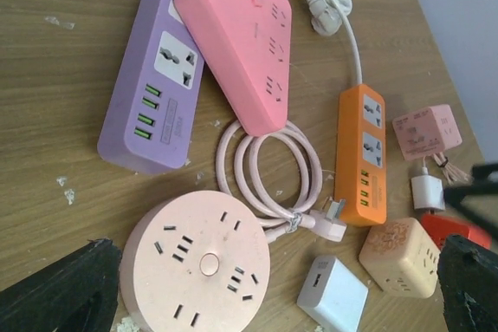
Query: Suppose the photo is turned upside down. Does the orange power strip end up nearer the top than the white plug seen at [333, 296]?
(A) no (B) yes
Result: (A)
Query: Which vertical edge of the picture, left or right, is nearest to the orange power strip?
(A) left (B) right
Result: (B)
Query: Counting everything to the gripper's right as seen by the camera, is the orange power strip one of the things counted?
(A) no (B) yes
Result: (B)
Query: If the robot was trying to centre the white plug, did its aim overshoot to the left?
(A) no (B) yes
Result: (B)
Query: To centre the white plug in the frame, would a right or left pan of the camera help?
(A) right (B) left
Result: (A)
